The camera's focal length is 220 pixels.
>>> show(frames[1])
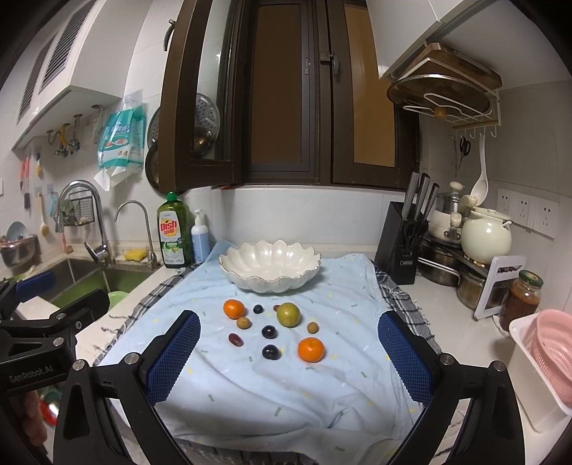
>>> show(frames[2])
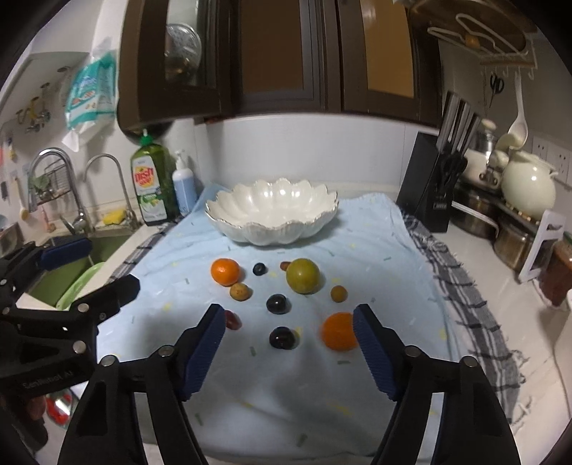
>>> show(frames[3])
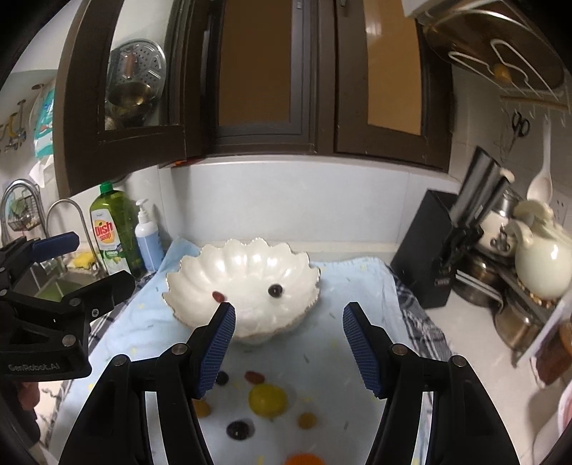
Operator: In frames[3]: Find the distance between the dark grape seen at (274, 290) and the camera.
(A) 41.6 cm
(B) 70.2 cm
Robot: A
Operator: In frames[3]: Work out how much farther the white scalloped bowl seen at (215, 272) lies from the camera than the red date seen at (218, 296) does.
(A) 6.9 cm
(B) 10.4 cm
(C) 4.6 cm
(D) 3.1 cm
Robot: A
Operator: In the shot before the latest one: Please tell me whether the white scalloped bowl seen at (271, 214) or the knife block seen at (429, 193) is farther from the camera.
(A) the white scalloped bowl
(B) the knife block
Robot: A
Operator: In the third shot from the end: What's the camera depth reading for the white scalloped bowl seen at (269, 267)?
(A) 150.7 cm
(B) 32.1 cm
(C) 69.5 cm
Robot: C
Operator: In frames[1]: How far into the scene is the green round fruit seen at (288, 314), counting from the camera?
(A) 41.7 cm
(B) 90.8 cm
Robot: A
